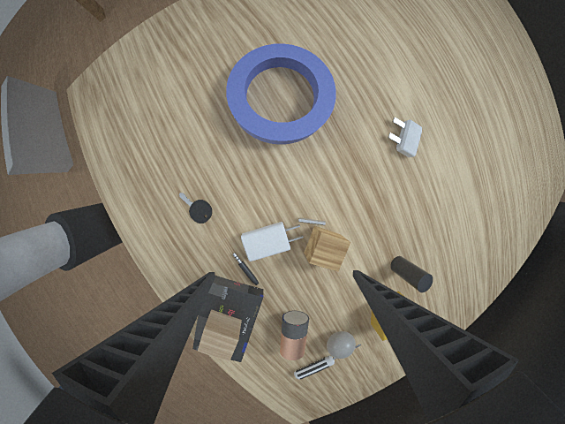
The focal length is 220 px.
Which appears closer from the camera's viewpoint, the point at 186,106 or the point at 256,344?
the point at 186,106

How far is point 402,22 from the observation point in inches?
8.50

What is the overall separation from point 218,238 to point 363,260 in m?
0.177

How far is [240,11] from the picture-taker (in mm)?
204

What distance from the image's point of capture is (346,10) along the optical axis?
21.1cm

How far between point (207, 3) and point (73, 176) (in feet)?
5.113

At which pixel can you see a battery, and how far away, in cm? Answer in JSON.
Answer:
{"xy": [294, 335], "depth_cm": 23.7}

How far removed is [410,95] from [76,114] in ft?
1.547

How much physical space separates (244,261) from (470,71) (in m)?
0.474

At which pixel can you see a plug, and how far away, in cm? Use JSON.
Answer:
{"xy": [267, 241], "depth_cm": 23.3}

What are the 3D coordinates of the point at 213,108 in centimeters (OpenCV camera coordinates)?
(-7.7, -11.6, 22.4)

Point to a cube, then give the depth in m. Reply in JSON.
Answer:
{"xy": [220, 336], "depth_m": 0.202}

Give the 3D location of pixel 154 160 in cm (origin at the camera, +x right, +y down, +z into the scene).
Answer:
(-15.0, -6.0, 22.7)

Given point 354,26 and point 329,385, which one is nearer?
point 354,26

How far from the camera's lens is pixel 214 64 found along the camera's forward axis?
215 mm

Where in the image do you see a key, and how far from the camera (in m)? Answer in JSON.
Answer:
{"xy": [198, 209], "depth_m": 0.236}

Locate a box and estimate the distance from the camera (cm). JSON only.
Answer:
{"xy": [233, 306], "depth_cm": 23.8}

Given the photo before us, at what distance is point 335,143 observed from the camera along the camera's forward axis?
0.785 ft

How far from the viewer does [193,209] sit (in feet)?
0.774

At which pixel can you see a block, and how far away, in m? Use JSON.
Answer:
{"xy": [326, 248], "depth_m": 0.221}

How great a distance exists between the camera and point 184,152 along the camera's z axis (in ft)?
0.751

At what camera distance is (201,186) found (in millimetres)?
236

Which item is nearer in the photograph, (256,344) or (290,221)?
(290,221)
